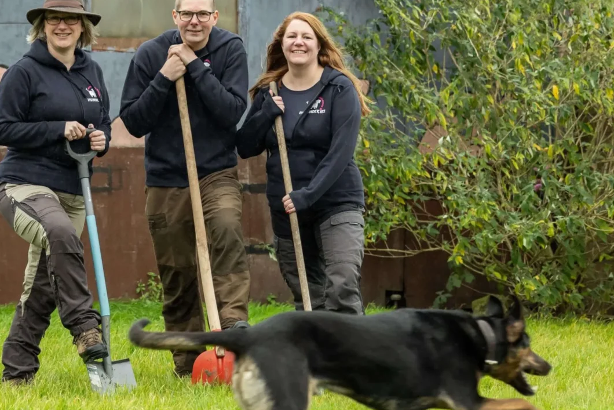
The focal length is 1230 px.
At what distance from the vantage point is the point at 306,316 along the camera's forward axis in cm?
451

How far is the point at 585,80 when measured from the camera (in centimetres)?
1034

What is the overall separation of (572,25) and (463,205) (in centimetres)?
196

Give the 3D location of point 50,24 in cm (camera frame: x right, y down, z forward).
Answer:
(-145, -102, 692)

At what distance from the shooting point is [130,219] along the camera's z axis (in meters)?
12.1

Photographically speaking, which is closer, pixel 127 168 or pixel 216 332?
pixel 216 332

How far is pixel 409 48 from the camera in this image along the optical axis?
39.5ft

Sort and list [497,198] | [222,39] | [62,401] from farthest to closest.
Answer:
[497,198] > [222,39] > [62,401]

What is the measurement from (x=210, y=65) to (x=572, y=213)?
4.51m

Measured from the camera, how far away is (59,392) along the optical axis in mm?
6575

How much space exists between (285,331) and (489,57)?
674cm

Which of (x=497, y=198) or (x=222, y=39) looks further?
(x=497, y=198)

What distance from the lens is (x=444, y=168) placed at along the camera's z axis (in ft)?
36.9

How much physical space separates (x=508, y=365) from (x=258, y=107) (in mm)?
2771

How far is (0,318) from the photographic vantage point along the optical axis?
34.6ft

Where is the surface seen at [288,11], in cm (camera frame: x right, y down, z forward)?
(-19, -200, 1265)

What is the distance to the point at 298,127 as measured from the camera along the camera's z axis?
6978mm

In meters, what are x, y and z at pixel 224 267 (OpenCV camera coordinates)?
(-0.48, 0.36, 7.14)

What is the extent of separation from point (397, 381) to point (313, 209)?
2479 millimetres

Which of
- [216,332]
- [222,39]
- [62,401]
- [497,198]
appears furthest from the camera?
[497,198]

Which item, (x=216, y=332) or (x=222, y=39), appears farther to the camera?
(x=222, y=39)

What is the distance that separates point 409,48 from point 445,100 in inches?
59.7

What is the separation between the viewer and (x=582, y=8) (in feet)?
35.1
